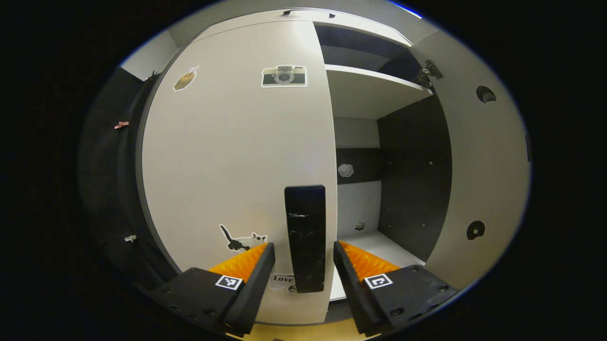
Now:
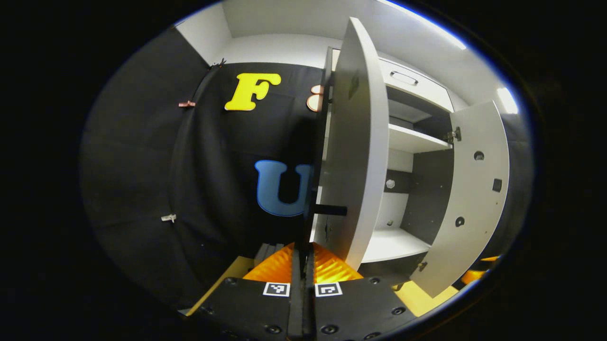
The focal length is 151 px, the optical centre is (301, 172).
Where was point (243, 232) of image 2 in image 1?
hidden
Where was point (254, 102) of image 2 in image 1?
hidden
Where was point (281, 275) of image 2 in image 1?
on the gripper
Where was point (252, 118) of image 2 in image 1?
hidden
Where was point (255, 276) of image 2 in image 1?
on the gripper
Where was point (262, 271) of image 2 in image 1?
on the gripper
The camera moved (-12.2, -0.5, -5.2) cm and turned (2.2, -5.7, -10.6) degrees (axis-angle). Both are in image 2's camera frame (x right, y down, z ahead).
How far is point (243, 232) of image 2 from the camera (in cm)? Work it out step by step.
Match in image 1: hidden, so can't triangulate
Depth by eye ≈ 46.5 cm
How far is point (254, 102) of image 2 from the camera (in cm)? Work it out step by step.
Match in image 1: hidden, so can't triangulate
Depth by eye ≈ 46.7 cm
